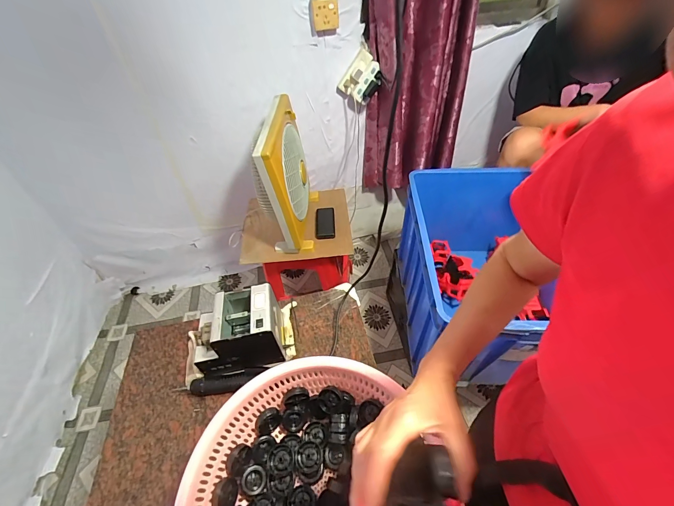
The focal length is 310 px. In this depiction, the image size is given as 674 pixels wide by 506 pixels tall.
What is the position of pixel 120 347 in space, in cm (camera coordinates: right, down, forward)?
(-106.3, 46.3, 152.0)

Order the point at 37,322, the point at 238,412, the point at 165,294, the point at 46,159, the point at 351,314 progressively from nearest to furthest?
the point at 238,412 < the point at 351,314 < the point at 46,159 < the point at 37,322 < the point at 165,294

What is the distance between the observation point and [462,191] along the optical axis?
3.758 feet

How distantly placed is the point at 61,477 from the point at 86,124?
129.5 cm

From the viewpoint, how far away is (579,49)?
40.60 inches

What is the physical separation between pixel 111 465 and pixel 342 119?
137.5 centimetres

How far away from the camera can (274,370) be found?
0.54 m

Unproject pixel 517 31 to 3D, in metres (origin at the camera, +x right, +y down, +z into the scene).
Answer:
(0.791, -0.969, 1.356)

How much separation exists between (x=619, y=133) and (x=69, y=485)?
1758mm

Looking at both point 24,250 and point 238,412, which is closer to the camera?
point 238,412

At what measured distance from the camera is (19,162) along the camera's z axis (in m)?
1.14

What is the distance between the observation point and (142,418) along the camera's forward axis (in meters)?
0.66

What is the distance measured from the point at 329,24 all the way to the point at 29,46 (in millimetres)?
950

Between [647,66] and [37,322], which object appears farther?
[37,322]

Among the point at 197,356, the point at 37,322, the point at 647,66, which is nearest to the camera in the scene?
the point at 197,356

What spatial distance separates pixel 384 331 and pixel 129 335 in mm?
1259

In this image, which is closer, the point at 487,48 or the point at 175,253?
the point at 487,48

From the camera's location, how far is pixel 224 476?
0.51 metres

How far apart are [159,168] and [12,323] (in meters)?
0.83

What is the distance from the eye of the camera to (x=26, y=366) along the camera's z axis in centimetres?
120.1

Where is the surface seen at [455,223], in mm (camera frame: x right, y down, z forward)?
(474, -116, 1241)

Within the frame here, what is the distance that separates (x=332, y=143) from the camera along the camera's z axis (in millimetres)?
1447

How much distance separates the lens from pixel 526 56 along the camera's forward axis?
120.2cm
